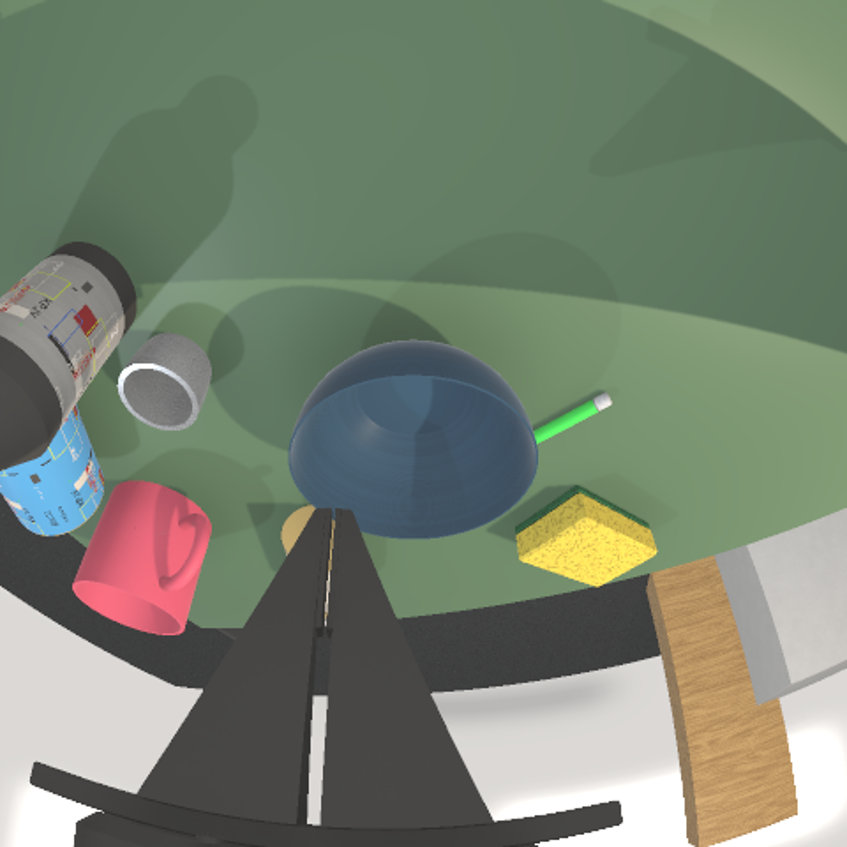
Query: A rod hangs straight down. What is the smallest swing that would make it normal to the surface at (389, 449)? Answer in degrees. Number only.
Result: 45
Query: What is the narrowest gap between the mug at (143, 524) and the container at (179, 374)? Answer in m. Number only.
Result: 0.087
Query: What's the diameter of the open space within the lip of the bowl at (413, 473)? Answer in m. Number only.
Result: 0.108
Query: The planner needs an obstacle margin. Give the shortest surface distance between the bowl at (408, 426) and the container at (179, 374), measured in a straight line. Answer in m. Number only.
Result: 0.056
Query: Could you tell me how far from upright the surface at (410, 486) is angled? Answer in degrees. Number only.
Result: 27
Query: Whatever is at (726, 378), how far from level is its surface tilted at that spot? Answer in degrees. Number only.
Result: 0
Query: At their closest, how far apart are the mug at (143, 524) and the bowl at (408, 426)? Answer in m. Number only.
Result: 0.109
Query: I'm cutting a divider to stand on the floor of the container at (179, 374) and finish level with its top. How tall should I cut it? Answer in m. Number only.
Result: 0.027
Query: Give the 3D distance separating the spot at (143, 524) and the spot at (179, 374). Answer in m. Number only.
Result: 0.147
